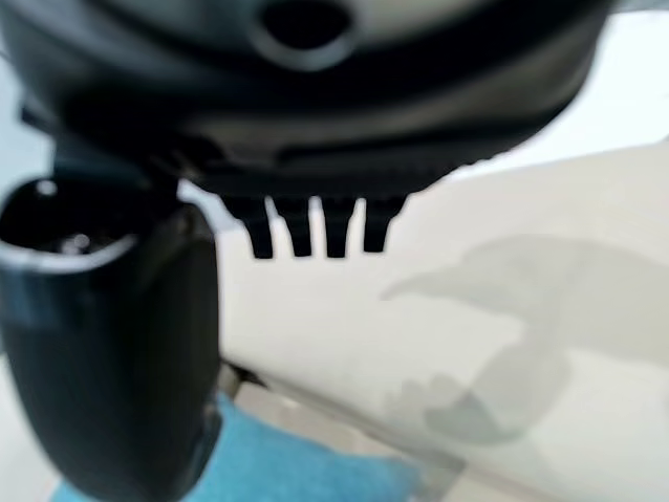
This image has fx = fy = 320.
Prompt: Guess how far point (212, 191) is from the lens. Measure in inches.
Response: 2.9 in.

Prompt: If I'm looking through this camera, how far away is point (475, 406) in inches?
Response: 7.5 in.

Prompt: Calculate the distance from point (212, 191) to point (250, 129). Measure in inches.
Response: 1.0 in.

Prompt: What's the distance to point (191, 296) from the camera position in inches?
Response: 3.0 in.

